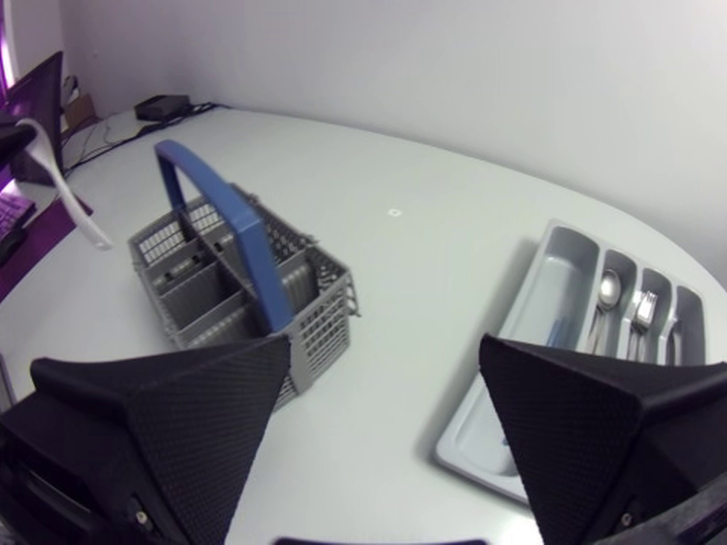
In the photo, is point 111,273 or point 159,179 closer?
point 111,273

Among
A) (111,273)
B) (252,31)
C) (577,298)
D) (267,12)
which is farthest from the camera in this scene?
(252,31)

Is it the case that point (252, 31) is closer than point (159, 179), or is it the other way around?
point (159, 179)

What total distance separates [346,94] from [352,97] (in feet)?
0.057

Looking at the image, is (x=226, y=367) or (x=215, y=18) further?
(x=215, y=18)

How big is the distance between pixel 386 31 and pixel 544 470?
75.7 cm

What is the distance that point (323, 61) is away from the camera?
0.707m

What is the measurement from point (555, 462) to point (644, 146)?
692mm

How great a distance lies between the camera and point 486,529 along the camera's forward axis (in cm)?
22.5

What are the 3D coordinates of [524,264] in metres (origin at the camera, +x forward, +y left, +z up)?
(0.451, -0.228, 0.010)

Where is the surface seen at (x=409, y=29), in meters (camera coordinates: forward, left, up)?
(0.564, -0.085, 0.488)

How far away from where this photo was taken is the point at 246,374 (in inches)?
3.14

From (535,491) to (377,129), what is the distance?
31.60 inches

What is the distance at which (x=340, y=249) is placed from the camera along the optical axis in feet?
1.575

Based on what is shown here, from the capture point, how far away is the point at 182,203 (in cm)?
35.2

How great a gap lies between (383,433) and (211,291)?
215 millimetres

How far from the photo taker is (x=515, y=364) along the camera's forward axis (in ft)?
0.283

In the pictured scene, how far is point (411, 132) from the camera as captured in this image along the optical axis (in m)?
0.730

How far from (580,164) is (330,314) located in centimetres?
59.2

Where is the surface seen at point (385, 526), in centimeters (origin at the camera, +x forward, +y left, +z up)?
(23.7, -1.4, -21.8)

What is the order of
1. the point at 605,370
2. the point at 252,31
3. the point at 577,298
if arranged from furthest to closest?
1. the point at 252,31
2. the point at 577,298
3. the point at 605,370

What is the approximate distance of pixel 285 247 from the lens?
33.6 centimetres

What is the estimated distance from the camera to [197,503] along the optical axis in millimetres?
56
